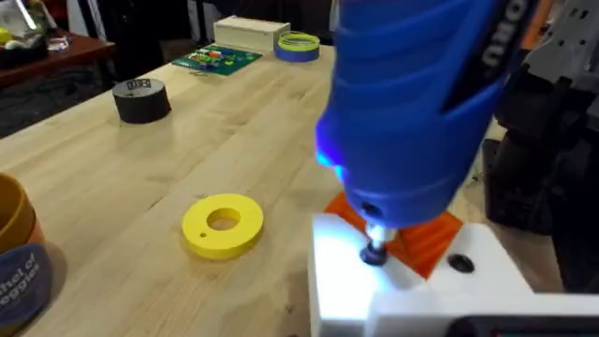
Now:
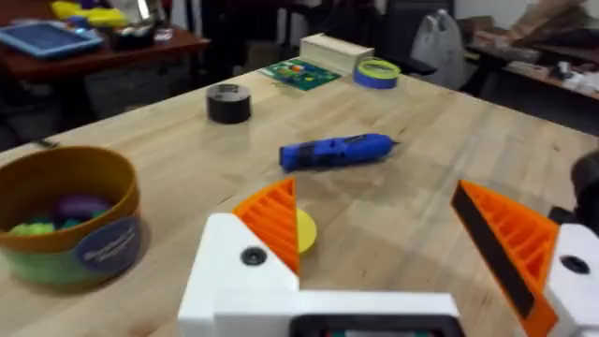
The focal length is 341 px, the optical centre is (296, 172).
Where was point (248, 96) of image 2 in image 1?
[163, 88]
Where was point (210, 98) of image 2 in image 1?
[117, 97]
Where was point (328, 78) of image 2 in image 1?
[249, 59]
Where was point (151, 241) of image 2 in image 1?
[67, 272]
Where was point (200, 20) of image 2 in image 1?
[102, 24]
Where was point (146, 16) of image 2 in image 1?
[33, 27]
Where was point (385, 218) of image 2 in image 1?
[332, 186]
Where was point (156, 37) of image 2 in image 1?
[50, 48]
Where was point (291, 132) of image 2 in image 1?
[217, 119]
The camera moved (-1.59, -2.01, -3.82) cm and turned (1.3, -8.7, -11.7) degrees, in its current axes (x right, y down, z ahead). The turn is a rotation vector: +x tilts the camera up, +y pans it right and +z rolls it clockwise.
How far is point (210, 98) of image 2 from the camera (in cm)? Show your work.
In image 1: (117, 97)
Lens distortion: small
Corrected for the turn = (117, 97) rotated by (-1.3, 8.7, 11.7) degrees = (195, 82)
Disparity in y = 82 − 98 = -16 px
Pixels from centre = 82 − 172 = -90 px
Depth = (focal length × move down − pixels from centre × move ahead) / disparity = (341 × (-2.01) − (-90) × (-3.82)) / (-16) = (-685.41 − 343.8) / (-16) = -1029.21 / (-16) = 64.3 cm
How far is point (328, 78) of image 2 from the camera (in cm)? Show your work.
In image 1: (249, 59)
Lens distortion: small
Corrected for the turn = (249, 59) rotated by (-1.3, 8.7, 11.7) degrees = (324, 66)
Disparity in y = 66 − 78 = -12 px
Pixels from centre = 66 − 172 = -106 px
Depth = (focal length × move down − pixels from centre × move ahead) / disparity = (341 × (-2.01) − (-106) × (-3.82)) / (-12) = (-685.41 − 404.92) / (-12) = -1090.33 / (-12) = 90.9 cm
